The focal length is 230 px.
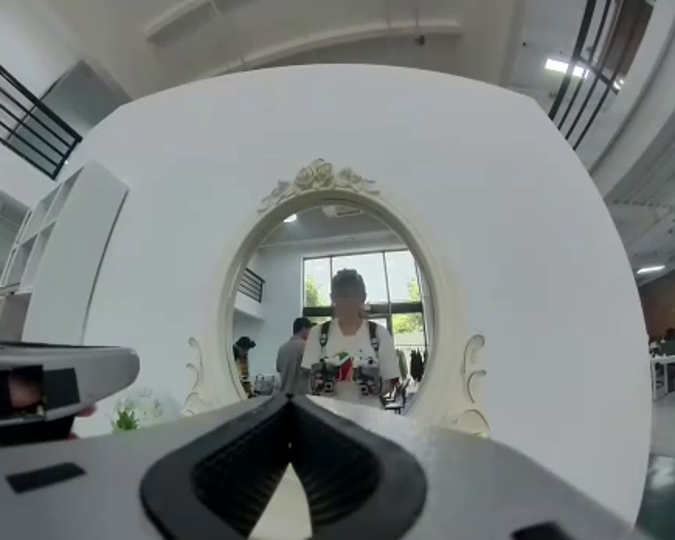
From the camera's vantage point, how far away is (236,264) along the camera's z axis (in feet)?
1.80

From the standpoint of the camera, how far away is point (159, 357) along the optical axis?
47.5cm

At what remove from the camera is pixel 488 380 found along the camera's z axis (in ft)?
1.24

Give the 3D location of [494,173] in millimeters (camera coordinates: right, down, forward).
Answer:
(429, -259, 570)

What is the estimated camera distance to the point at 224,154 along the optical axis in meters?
0.73

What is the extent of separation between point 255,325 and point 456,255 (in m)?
0.47

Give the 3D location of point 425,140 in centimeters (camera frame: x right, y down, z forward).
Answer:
(26.2, -36.8, 62.4)

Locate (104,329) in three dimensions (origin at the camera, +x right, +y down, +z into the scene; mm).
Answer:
(-835, 216, 572)

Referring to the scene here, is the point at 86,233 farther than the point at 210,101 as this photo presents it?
No

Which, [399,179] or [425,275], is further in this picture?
[399,179]

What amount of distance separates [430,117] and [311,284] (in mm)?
650

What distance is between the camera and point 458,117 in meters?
0.67

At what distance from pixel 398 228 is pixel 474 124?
49.9cm

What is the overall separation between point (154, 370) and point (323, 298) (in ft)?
1.61

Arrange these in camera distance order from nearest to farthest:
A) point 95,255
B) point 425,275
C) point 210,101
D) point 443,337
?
point 443,337 < point 425,275 < point 95,255 < point 210,101

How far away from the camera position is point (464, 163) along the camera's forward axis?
58.4 cm

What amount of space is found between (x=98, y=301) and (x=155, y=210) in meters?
0.46

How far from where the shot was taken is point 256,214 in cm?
57.4

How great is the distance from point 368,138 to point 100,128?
3.05m

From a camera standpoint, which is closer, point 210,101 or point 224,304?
point 224,304

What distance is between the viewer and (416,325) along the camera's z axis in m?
0.46

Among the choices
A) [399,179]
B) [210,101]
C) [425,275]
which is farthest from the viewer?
[210,101]

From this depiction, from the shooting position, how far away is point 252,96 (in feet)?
2.90
